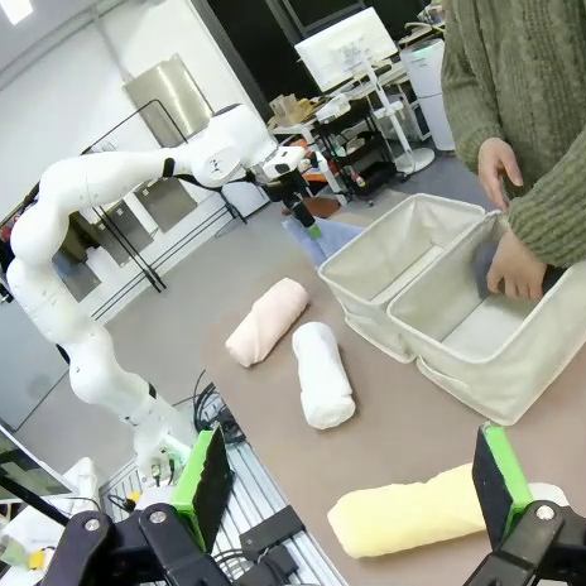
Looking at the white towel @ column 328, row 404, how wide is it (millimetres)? About 78 millimetres.
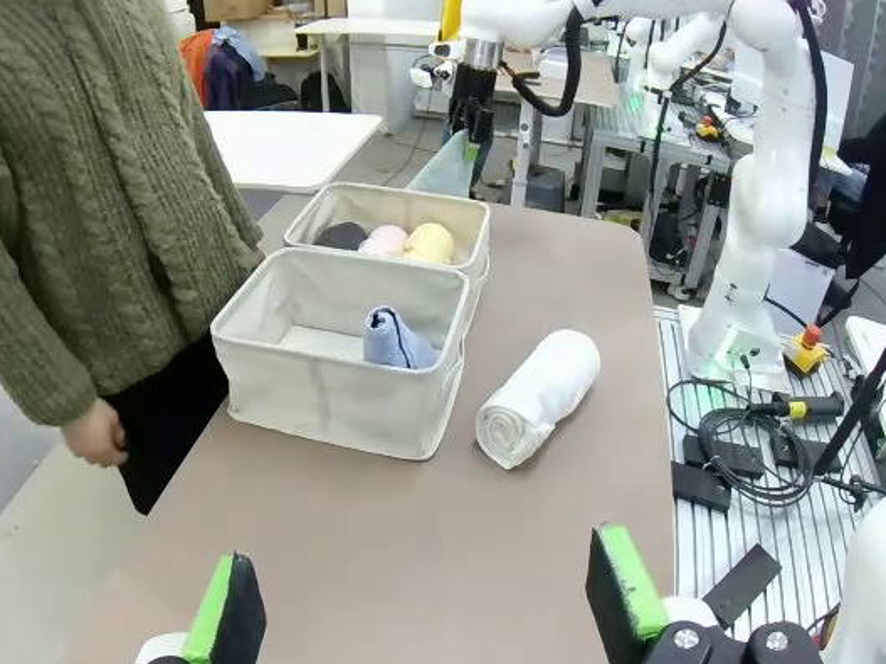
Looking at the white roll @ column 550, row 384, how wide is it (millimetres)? About 80 millimetres.
